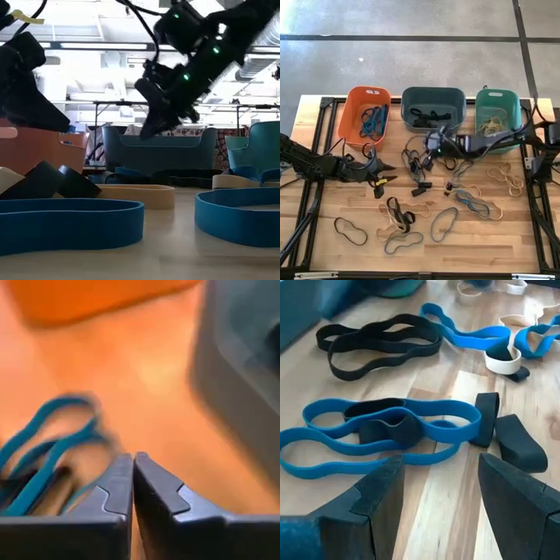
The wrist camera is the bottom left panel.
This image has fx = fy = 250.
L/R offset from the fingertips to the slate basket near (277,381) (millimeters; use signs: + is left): -136
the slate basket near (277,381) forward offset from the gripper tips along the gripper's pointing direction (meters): 0.12
